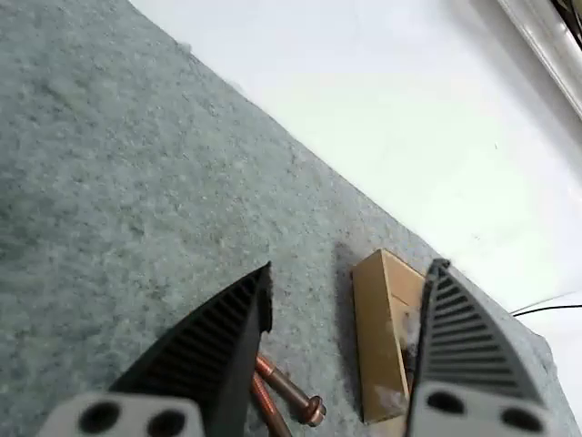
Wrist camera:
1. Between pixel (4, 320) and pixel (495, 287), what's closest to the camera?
pixel (4, 320)
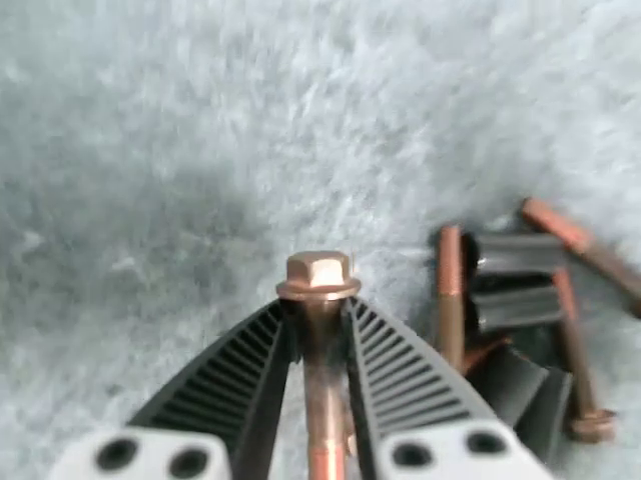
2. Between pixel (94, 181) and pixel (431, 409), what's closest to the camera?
pixel (431, 409)
